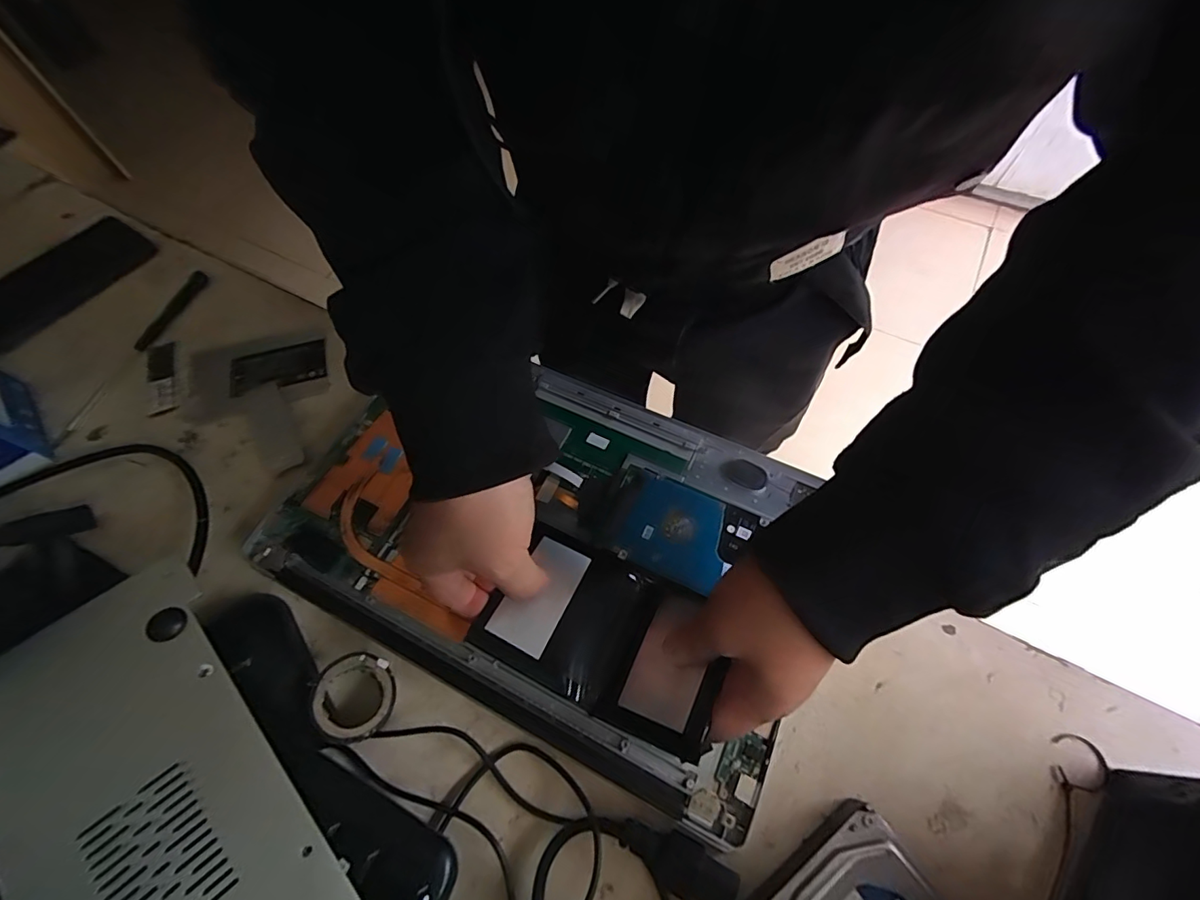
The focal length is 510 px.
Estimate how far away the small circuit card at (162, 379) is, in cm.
43.9
